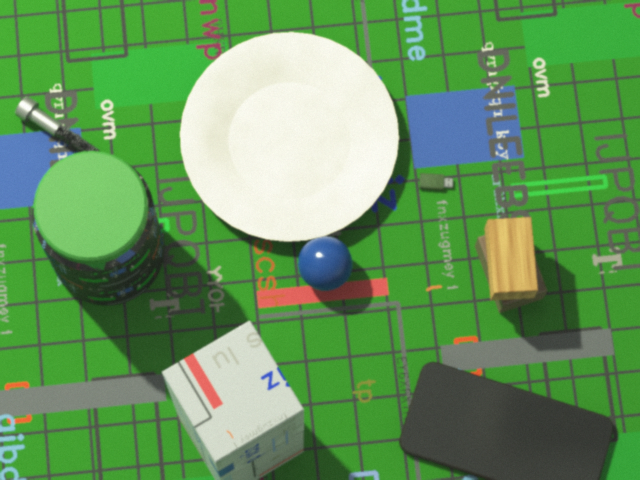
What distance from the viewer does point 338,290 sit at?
156.8cm

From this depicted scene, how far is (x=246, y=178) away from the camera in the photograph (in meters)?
1.585

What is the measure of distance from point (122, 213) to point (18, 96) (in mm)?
222

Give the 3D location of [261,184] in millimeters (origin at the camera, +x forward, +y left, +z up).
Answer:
(1584, 47, 44)

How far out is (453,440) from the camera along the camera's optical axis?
1.531 m

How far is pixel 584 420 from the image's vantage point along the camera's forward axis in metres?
1.536

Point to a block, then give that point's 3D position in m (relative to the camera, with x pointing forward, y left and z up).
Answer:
(511,258), at (1.514, -0.147, -0.014)

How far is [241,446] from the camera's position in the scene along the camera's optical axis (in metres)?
1.332

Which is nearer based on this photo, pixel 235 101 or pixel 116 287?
pixel 116 287

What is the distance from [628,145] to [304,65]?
27.0cm

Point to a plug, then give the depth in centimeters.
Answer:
[434, 181], 158.5 centimeters

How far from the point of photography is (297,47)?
160.1cm

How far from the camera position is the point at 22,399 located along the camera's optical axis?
1544 mm

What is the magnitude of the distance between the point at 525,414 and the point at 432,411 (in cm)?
7.2

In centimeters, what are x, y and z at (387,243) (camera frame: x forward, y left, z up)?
(157.7, -5.4, -0.3)

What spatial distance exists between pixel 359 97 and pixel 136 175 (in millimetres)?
237

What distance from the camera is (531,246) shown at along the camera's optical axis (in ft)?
4.976
